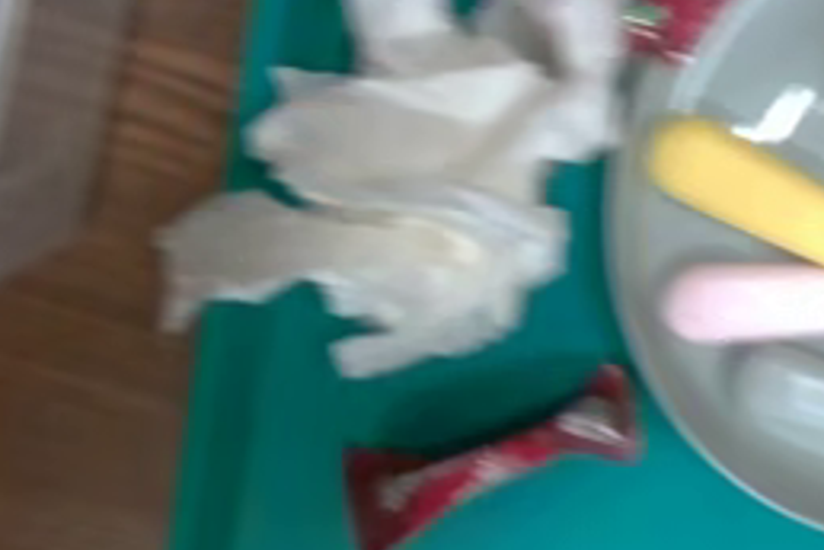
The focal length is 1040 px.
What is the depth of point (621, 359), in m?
0.295
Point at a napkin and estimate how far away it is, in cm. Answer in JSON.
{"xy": [413, 142], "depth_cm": 23.4}
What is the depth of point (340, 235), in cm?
23.7
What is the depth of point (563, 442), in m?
0.290
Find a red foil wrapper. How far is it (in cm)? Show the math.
Position in the image: (407, 487)
Edges: (352, 509), (634, 416)
Apparent span = sqrt((634 - 352)^2 + (509 - 416)^2) = 297 px
Actual span ≈ 8.1 cm
Depth = focal length * actual span / apparent span = 1040 * 8.1 / 297 = 28.4 cm
